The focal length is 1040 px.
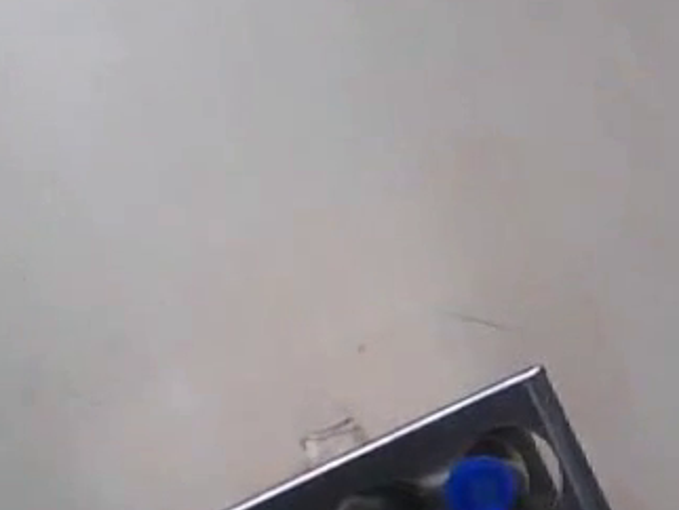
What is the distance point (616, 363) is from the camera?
0.295 metres

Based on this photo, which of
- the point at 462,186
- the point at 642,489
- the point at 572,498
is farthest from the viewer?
the point at 462,186

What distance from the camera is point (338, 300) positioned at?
0.988ft

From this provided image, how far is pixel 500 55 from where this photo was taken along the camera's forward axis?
32.1 centimetres

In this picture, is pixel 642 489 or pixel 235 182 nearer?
pixel 642 489

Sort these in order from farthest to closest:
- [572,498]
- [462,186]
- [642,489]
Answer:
[462,186]
[642,489]
[572,498]

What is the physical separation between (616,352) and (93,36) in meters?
0.181

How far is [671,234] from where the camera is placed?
305 millimetres

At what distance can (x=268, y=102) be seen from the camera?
12.51 inches

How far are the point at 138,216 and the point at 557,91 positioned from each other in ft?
0.429

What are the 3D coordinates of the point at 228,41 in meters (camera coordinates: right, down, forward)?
(-0.033, -0.064, 0.324)

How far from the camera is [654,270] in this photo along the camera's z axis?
0.302 m

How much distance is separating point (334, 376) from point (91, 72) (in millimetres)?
116

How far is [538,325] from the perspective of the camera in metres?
0.298

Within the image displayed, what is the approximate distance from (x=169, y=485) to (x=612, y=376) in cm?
12.8

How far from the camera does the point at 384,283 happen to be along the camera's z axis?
11.90 inches

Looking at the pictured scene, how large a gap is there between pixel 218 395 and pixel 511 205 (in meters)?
0.101

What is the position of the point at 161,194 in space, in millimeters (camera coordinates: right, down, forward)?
(-51, -17, 311)

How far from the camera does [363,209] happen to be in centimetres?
30.8

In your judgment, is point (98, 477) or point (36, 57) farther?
point (36, 57)

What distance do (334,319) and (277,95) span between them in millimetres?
71

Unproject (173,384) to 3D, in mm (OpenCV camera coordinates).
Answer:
(-46, 36, 296)
